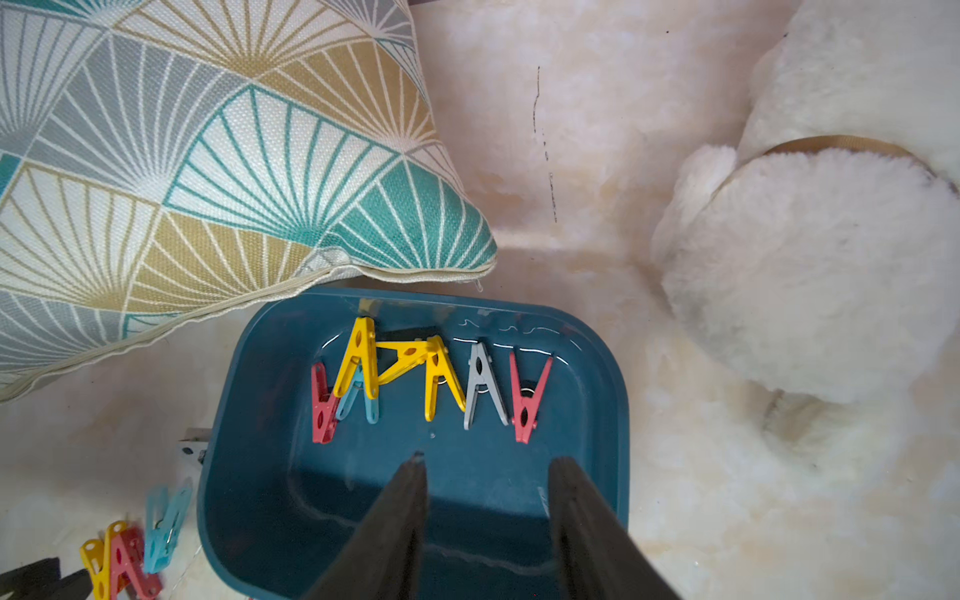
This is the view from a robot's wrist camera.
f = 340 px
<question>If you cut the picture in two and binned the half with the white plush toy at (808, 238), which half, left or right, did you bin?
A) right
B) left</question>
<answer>A</answer>
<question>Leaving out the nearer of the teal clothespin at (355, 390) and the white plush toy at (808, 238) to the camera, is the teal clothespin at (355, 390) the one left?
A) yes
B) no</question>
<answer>A</answer>
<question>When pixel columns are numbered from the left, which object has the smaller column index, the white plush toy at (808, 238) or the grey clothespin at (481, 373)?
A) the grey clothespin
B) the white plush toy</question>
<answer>A</answer>
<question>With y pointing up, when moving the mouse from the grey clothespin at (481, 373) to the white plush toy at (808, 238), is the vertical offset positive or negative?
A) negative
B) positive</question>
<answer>B</answer>
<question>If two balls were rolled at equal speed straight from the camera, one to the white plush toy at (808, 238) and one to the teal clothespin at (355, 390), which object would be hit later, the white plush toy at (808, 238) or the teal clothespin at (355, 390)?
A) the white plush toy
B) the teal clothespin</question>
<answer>B</answer>
